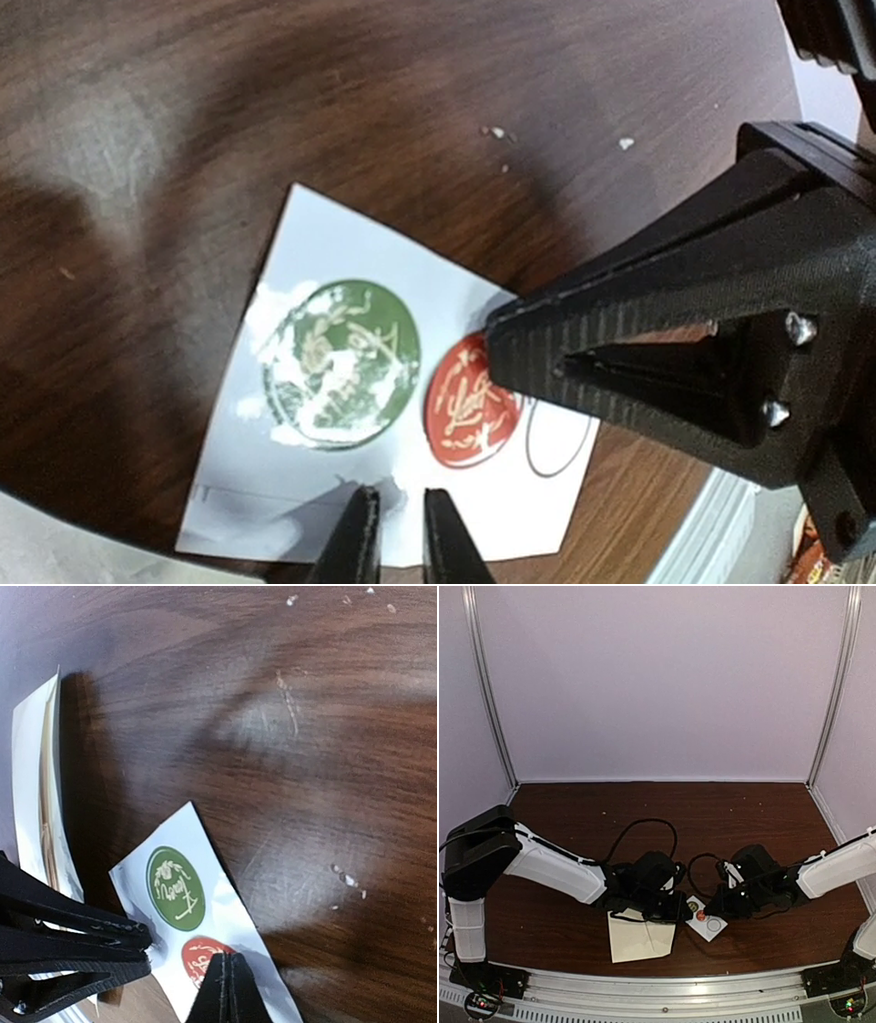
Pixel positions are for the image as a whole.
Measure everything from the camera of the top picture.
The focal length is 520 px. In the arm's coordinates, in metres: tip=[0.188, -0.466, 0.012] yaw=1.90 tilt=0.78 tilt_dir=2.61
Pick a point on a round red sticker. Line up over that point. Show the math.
Round red sticker: pixel (464, 408)
Where the gripper would land: (384, 500)
Error right in the picture ≈ 0.020 m
Error up in the picture ≈ 0.016 m
Picture right, in the arm's axes = (cos(yaw), sin(yaw)) = (cos(1.90), sin(1.90)) = (-0.323, 0.946)
Picture up, in the arm's axes = (-sin(yaw), cos(yaw)) = (-0.946, -0.323)
Move = error right · picture right + error up · picture up = 0.020 · (-0.323, 0.946) + 0.016 · (-0.946, -0.323) = (-0.022, 0.014) m
Goal = tip + move = (0.188, -0.466) + (-0.022, 0.014) = (0.166, -0.452) m
Length of the move = √((-0.022)² + 0.014²) = 0.026 m
Lined up before moving (within 0.02 m)? 0.026 ≥ 0.02, so no
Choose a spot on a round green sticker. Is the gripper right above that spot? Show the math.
Round green sticker: pixel (340, 361)
Where the gripper would land: (384, 500)
Error right in the picture ≈ -0.011 m
Error up in the picture ≈ 0.031 m
Picture right, in the arm's axes = (cos(yaw), sin(yaw)) = (cos(1.90), sin(1.90)) = (-0.323, 0.946)
Picture up, in the arm's axes = (-sin(yaw), cos(yaw)) = (-0.946, -0.323)
Move = error right · picture right + error up · picture up = -0.011 · (-0.323, 0.946) + 0.031 · (-0.946, -0.323) = (-0.026, -0.020) m
Goal = tip + move = (0.188, -0.466) + (-0.026, -0.020) = (0.162, -0.486) m
Length of the move = √((-0.026)² + (-0.020)²) = 0.033 m
Lined up (within 0.02 m)? 0.033 ≥ 0.02, so no
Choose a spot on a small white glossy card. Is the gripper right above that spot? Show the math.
Small white glossy card: pixel (293, 248)
Where the gripper would land: (384, 500)
Error right in the picture ≈ -0.020 m
Error up in the picture ≈ 0.051 m
Picture right, in the arm's axes = (cos(yaw), sin(yaw)) = (cos(1.90), sin(1.90)) = (-0.323, 0.946)
Picture up, in the arm's axes = (-sin(yaw), cos(yaw)) = (-0.946, -0.323)
Move = error right · picture right + error up · picture up = -0.020 · (-0.323, 0.946) + 0.051 · (-0.946, -0.323) = (-0.042, -0.035) m
Goal = tip + move = (0.188, -0.466) + (-0.042, -0.035) = (0.146, -0.501) m
Length of the move = √((-0.042)² + (-0.035)²) = 0.055 m
Lined up (within 0.02 m)? 0.055 ≥ 0.02, so no
